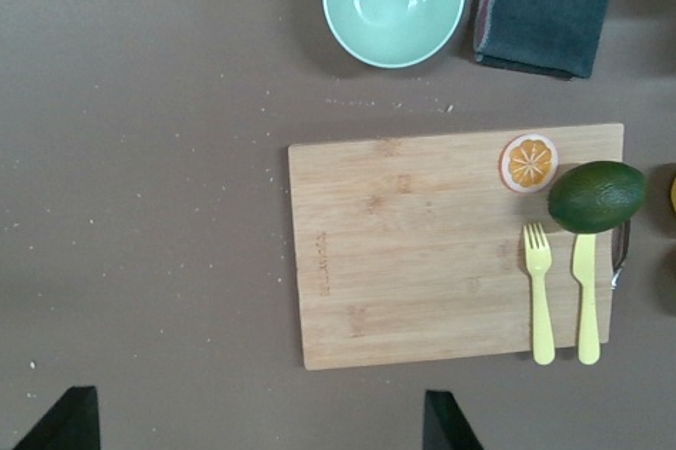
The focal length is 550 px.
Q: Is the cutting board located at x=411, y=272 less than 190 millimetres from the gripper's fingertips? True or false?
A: false
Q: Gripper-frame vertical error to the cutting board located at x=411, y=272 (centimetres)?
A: down by 5.7 centimetres
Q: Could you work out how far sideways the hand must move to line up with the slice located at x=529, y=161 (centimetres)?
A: right by 23.4 centimetres
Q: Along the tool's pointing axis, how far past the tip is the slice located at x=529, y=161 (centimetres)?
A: 37.7 centimetres
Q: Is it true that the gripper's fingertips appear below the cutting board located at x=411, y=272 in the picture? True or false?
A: true
